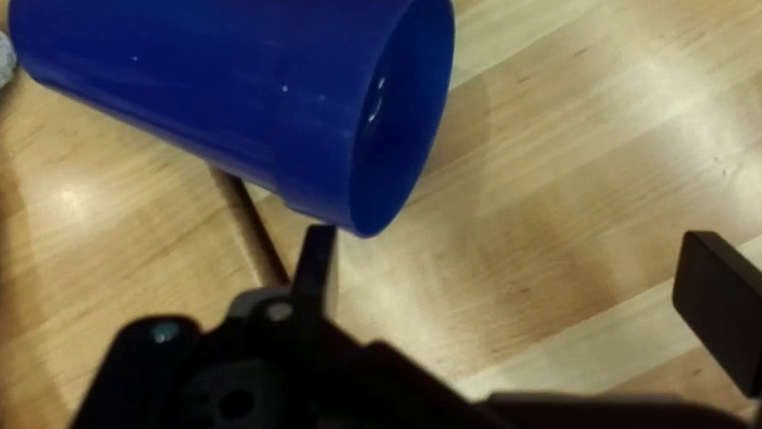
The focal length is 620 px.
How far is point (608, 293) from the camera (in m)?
0.241
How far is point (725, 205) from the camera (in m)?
0.234
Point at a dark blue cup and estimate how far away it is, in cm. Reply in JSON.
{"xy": [278, 64], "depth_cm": 18.1}
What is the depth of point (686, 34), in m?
0.240
